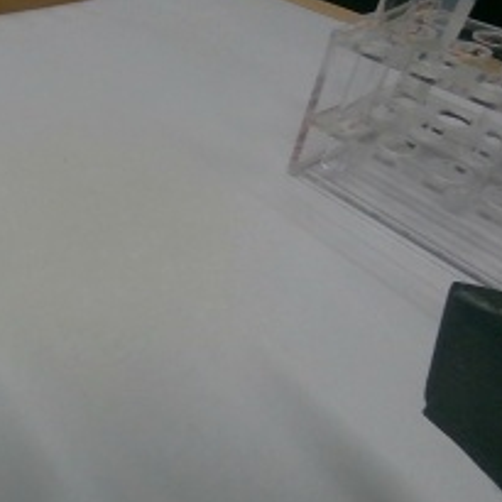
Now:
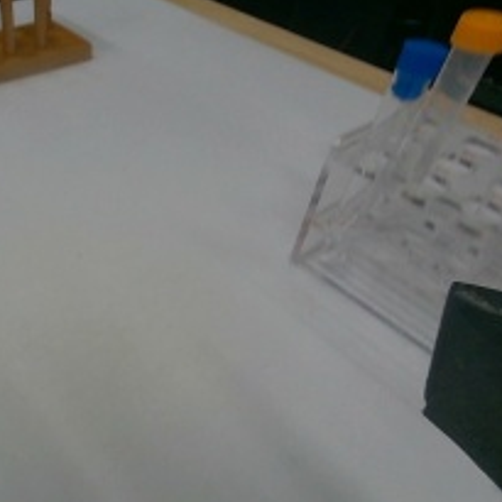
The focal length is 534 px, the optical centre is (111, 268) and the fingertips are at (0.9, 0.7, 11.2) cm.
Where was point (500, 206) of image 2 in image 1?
out of view
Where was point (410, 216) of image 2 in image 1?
[415, 117]
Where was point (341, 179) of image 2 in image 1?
[342, 78]
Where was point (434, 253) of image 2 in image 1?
[441, 156]
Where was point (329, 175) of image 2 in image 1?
[327, 74]
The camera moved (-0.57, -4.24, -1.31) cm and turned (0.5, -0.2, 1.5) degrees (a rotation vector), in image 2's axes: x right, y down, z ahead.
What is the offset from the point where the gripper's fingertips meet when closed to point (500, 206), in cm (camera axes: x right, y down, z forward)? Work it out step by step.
Same point in image 1: out of view, so can't triangulate
Estimated depth ~ 21.6 cm
Right of the camera ~ 15.9 cm
Down from the camera ~ -2.5 cm
From the fingertips = (right, down, depth) - fingertips = (15.9, -2.5, 21.6) - (0.9, 0.7, 11.2) = (15.0, -3.2, 10.4) cm
Between the fingers? no
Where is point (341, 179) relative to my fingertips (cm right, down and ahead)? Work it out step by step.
Same point in image 1: (342, 78)
Lens distortion: small
Corrected for the turn = (342, 78) rotated by (-0.5, 0.2, -1.5) degrees = (339, 77)
Parallax in y = 77 - 179 = -102 px
Pixels from centre = 77 - 268 = -191 px
Depth = (focal length * move down - pixels from centre * move ahead) / parallax = (534 * (-4.24) - (-191) * (-1.31)) / (-102) = (-2264.16 - 250.21) / (-102) = -2514.37 / (-102) = 24.7 cm
Right of the camera = (x - centre x) * depth / focal length = (341 - 111) * 24.7 / 534 = 10.6 cm
Down from the camera = (y - centre y) * depth / focal length = (179 - 268) * 24.7 / 534 = -4.1 cm
From the fingertips = (right, down, depth) - fingertips = (10.6, -4.1, 24.7) - (0.9, 0.7, 11.2) = (9.7, -4.8, 13.5) cm
Between the fingers? no
